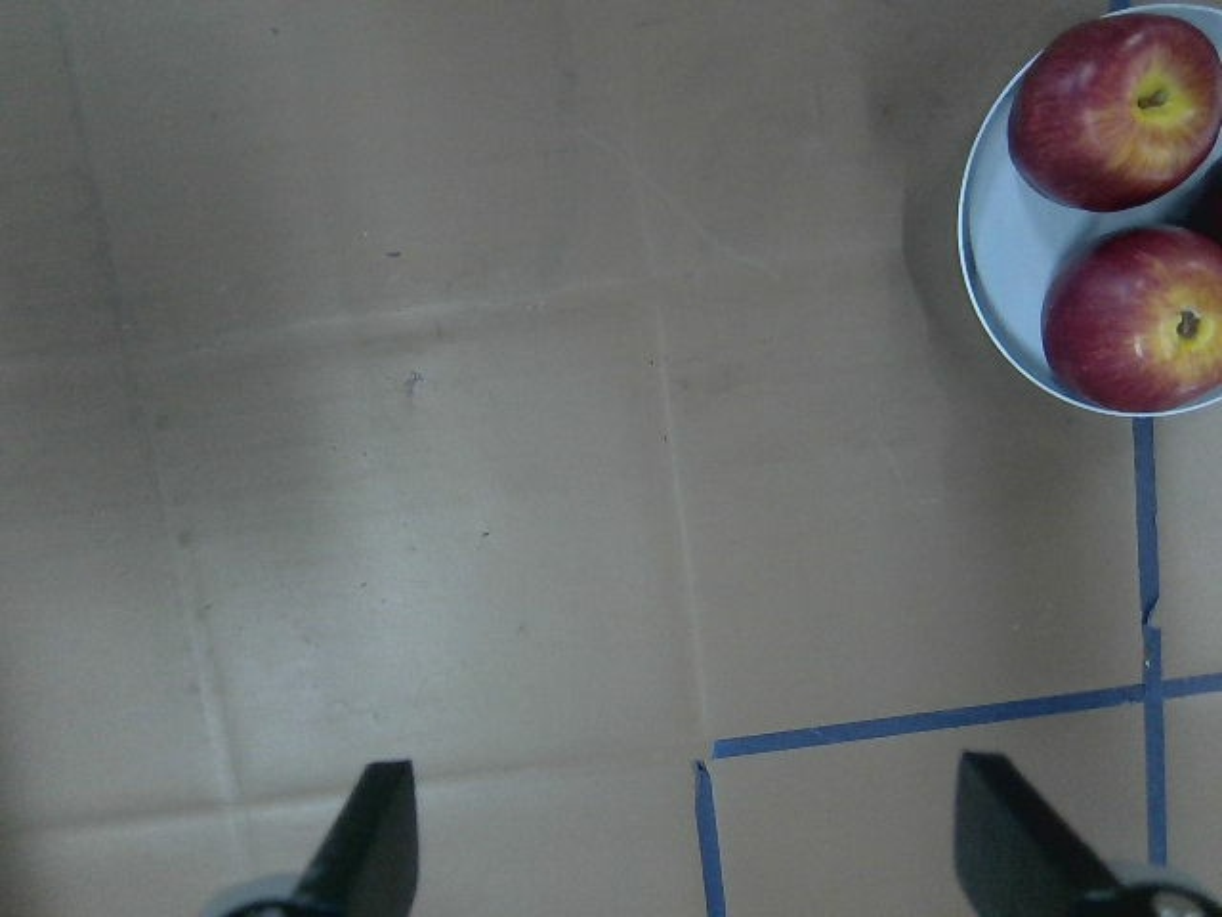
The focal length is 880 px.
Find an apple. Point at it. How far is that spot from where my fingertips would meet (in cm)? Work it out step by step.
Where the fingertips would meet: at (682, 784), depth ~ 16.0 cm
Apple: at (1135, 304), depth ~ 36.2 cm
Ahead = object depth - fingertip depth = 36.2 - 16.0 = 20.2 cm
Right of the fingertips ~ 20.0 cm
Down from the fingertips ~ -12.1 cm
Total distance = sqrt(ahead**2 + right**2 + down**2) = sqrt(20.2**2 + 20.0**2 + (-12.1)**2) = 30.9 cm
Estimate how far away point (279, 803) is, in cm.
45.8
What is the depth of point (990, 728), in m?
0.46
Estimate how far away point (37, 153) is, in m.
0.41
